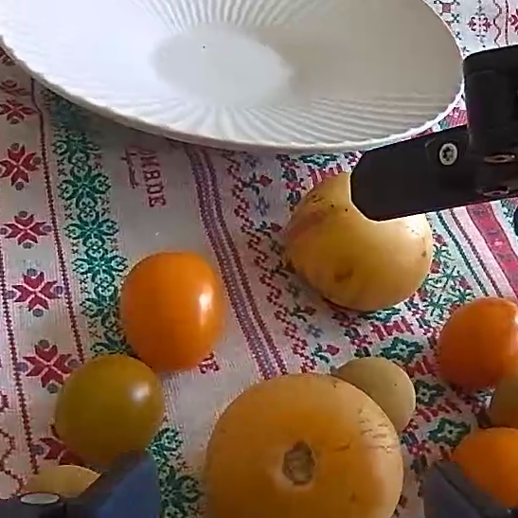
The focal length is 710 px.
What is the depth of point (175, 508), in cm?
18.8
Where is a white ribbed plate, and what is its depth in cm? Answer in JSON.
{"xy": [177, 23], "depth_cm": 32.7}
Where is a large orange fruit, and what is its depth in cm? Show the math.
Pixel: (303, 472)
Opposite edges: (204, 471), (403, 471)
Size in the image = 403 - 204 = 199 px
Real size ≈ 5.0 cm
Distance from the camera = focal length * real size / size in the image = 710 * 5.0 / 199 = 17.8 cm
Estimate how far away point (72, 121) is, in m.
0.257
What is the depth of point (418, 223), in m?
0.241
